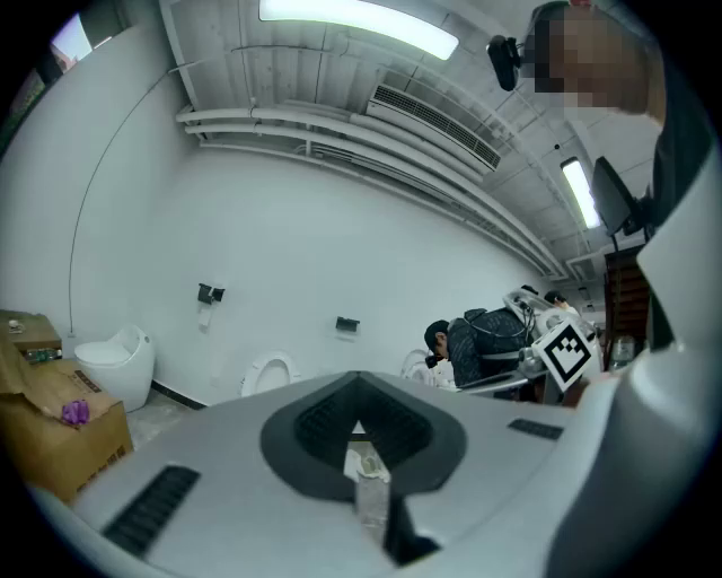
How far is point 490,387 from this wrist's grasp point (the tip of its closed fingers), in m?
0.188

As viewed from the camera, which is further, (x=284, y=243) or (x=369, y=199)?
(x=369, y=199)

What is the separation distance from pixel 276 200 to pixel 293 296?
918 mm

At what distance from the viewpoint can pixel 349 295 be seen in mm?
1455

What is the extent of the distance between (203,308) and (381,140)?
6.668 feet

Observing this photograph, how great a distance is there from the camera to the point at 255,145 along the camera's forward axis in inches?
52.16

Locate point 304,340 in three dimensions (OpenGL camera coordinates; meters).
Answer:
(-0.451, -0.418, -1.299)

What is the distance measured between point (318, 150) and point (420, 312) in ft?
6.330

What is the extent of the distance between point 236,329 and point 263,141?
196.5 cm

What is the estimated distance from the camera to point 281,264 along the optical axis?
1331mm

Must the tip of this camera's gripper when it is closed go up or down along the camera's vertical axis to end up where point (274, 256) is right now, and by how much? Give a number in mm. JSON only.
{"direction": "up", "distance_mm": 320}

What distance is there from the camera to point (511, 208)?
1754 mm

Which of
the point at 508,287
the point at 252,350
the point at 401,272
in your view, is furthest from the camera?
the point at 508,287

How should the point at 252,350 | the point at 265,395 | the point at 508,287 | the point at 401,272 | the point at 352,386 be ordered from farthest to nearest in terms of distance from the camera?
the point at 508,287, the point at 401,272, the point at 252,350, the point at 352,386, the point at 265,395

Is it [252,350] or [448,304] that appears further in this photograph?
[448,304]

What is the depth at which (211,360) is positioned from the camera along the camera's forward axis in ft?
3.481

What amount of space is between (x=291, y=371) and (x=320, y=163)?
185.5 centimetres

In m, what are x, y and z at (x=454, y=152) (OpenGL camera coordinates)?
(0.890, 1.289, -1.236)

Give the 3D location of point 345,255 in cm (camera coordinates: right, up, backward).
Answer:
(-12.9, 29.4, -149.5)

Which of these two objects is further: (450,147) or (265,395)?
(450,147)

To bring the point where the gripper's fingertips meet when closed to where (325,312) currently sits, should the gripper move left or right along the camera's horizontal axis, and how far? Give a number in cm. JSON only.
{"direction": "left", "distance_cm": 29.5}

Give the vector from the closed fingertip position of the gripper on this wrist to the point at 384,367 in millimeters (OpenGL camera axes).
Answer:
(207, -657, -1328)

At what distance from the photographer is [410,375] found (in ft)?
3.754

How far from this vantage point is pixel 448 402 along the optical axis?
67mm

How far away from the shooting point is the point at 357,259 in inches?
59.85

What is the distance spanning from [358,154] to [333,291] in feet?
4.492

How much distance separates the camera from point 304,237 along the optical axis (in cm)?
141.5
